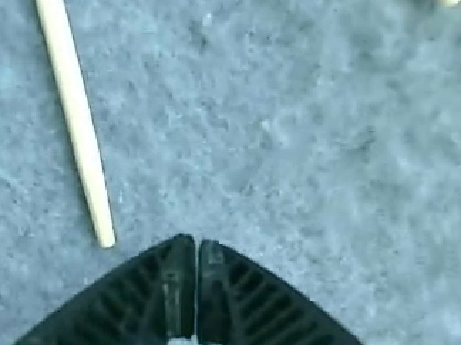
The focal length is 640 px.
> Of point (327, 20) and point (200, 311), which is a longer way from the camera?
point (327, 20)
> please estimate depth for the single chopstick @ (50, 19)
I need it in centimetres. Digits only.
14.2
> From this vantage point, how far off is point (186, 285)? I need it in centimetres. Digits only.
11.8
